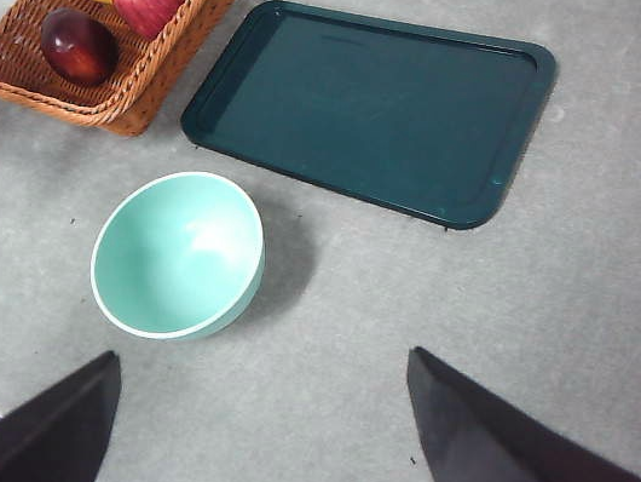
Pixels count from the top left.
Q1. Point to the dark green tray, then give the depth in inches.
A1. [369, 105], 17.1 inches

